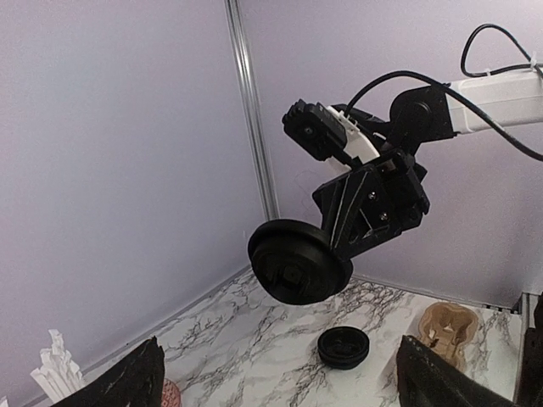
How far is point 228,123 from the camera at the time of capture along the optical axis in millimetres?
754

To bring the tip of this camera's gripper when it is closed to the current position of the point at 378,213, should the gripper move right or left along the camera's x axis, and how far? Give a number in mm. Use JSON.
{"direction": "right", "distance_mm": 84}

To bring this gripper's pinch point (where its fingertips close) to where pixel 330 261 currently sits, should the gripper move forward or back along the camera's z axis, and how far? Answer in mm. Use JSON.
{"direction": "forward", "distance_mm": 108}

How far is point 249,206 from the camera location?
0.84 m

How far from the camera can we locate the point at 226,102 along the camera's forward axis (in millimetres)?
742

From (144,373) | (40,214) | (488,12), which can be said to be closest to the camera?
(144,373)

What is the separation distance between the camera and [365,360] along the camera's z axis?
43.8 centimetres

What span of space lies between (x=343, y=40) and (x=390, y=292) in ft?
1.89

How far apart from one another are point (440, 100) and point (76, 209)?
0.63 m

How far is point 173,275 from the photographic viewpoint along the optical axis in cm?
67.2

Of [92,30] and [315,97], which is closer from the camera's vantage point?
[92,30]

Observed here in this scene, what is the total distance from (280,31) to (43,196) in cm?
66.9

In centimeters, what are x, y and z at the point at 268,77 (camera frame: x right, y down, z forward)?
(-2.3, -35.9, 72.6)

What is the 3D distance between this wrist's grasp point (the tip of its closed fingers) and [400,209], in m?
0.18

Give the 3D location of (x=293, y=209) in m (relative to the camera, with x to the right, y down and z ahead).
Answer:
(0.050, -0.001, 0.848)

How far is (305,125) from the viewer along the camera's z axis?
23.1 cm

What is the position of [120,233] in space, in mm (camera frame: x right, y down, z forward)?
(-345, 53, 564)

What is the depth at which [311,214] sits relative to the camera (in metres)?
0.81

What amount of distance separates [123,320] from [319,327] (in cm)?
44.8

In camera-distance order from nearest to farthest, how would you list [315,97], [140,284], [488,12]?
[488,12], [140,284], [315,97]

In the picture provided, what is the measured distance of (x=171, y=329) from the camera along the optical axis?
60.0 centimetres

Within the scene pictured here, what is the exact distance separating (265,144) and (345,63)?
344mm

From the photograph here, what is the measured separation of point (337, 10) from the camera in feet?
1.73

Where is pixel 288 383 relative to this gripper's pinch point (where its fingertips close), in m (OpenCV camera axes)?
(0.019, 0.243, 0.332)

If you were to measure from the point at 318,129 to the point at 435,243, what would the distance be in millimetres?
500

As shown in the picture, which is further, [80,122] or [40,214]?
[80,122]

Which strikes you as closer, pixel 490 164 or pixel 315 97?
pixel 490 164
